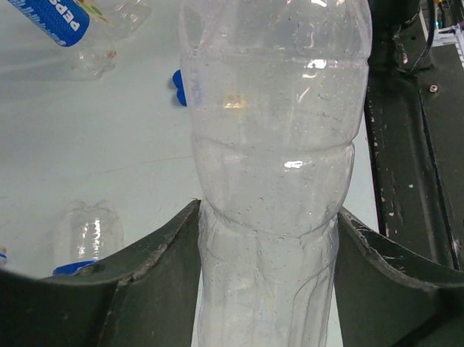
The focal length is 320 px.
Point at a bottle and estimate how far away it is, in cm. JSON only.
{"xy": [275, 47], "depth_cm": 8.1}
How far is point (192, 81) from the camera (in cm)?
9.2
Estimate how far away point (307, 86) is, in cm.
8.4
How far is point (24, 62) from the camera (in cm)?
51.9
